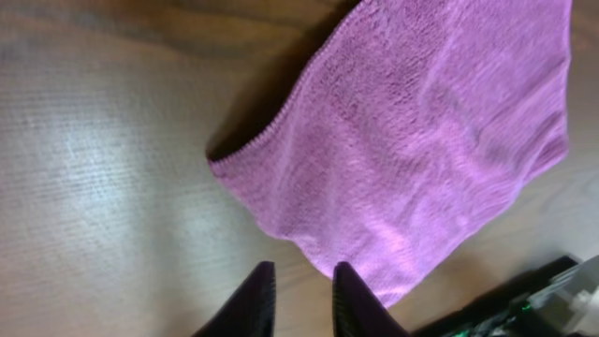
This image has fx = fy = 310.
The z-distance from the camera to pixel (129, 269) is 7.3 inches.
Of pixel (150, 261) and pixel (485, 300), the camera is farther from pixel (485, 300).
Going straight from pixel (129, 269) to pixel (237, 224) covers 2.7 inches.
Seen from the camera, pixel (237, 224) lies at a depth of 8.1 inches.
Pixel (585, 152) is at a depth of 15.7 inches.
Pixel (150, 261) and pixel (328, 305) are 7.3 inches apart.
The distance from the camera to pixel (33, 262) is 6.2 inches.
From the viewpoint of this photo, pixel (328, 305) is 12.0 inches away.
